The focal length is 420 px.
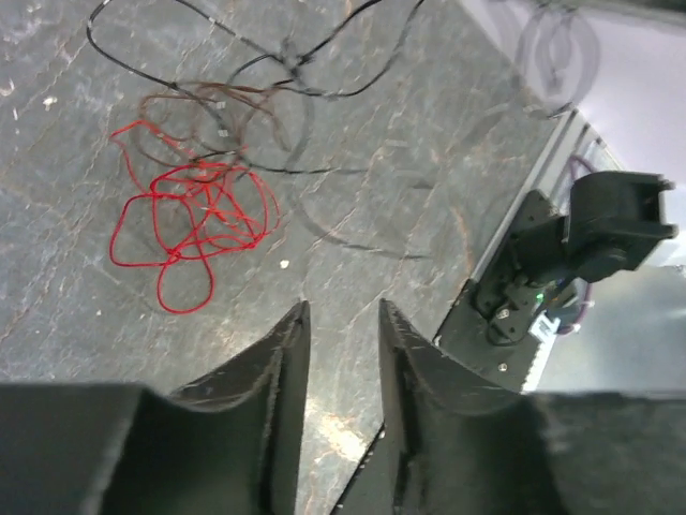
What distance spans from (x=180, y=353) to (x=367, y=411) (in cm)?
15.4

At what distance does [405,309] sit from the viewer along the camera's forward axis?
39.0 centimetres

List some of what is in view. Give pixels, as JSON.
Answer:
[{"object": "black wire", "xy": [303, 58]}]

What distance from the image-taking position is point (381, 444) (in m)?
0.34

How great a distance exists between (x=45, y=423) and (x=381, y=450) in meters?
0.34

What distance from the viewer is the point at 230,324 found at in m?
0.31

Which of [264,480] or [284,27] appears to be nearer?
[264,480]

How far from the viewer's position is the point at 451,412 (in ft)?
0.14

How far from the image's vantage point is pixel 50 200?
0.28 meters

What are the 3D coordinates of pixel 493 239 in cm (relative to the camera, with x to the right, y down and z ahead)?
(16.2, -2.1, 47.3)

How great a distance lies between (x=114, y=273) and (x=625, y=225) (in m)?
0.40

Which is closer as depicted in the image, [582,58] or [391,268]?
[391,268]

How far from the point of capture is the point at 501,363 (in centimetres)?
42.1

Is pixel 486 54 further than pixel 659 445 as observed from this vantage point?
Yes

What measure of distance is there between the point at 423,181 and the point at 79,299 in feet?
1.07

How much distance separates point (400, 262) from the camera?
0.40m

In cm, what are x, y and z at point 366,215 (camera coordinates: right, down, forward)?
(1.5, -4.1, 39.8)

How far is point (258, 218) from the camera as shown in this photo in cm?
34.6
